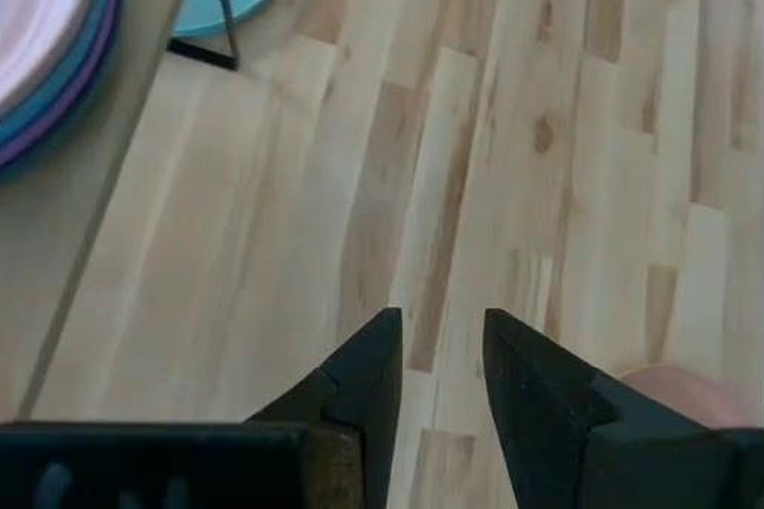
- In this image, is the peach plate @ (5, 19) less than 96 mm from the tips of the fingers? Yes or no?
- no
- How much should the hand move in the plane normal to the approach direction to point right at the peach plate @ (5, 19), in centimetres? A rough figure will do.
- 16 cm left; 7 cm up
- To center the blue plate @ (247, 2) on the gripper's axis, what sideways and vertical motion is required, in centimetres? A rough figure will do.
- 14 cm left; 11 cm up
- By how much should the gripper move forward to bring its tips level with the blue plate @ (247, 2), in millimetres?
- approximately 340 mm
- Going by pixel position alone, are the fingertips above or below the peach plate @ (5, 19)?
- below
